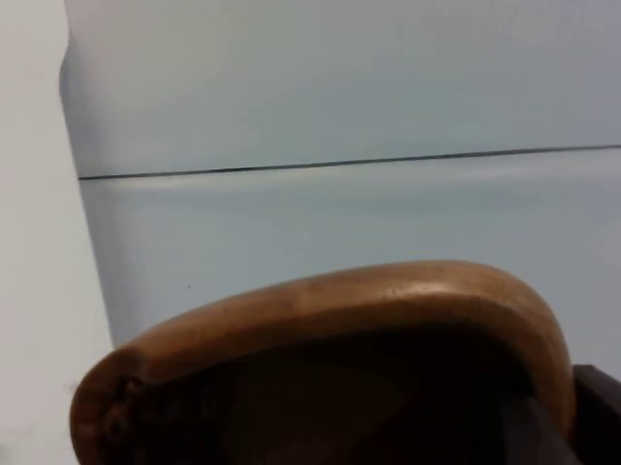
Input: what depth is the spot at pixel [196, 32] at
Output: 48.8 cm.
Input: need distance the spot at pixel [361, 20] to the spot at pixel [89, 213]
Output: 31.9 cm.
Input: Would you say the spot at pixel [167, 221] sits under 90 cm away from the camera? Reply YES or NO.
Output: YES.
